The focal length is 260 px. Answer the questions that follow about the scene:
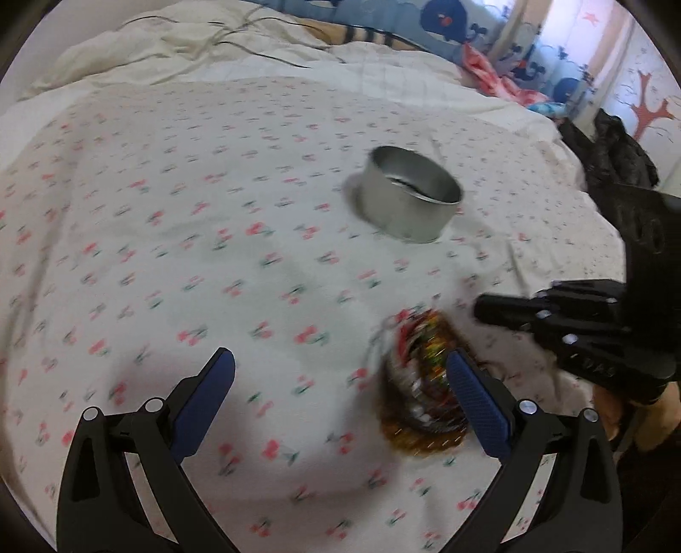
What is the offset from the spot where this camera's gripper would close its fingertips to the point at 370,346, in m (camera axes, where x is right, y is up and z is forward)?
(0.021, -0.010, 0.037)

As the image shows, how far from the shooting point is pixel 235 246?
18.0cm

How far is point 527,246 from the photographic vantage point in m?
0.264

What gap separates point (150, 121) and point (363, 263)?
36.4 cm

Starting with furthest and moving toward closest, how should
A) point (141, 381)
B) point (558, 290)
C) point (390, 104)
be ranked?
point (390, 104)
point (558, 290)
point (141, 381)

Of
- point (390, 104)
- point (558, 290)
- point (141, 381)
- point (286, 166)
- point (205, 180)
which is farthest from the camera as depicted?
point (390, 104)

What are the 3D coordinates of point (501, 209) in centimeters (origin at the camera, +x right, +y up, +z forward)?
(21.8, 9.1, 29.5)

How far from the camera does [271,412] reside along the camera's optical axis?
0.131 metres

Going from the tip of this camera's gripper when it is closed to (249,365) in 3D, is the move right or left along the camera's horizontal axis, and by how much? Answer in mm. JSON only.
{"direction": "left", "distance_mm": 53}

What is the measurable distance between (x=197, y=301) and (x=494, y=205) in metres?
0.352

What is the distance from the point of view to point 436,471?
0.123 m

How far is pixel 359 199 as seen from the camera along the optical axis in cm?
24.0

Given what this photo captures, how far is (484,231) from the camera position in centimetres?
25.2

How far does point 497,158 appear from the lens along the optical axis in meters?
0.404

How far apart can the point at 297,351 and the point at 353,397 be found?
0.148 ft

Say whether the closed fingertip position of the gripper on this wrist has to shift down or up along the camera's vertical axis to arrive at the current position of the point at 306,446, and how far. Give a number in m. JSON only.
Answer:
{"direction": "down", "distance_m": 0.059}

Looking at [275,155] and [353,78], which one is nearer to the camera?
[275,155]

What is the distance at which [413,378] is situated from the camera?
0.137 m

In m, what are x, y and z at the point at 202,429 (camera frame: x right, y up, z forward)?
(-0.048, -0.054, 0.073)

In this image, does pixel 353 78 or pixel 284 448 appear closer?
pixel 284 448

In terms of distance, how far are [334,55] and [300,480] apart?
0.865 m

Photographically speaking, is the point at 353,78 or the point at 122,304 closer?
the point at 122,304

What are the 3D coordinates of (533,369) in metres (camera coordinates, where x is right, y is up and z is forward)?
(0.174, -0.082, 0.177)

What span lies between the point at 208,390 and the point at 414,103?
25.06 inches

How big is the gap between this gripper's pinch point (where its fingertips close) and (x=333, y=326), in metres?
0.038

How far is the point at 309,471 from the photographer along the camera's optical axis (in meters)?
0.112

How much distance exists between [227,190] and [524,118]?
0.903 meters
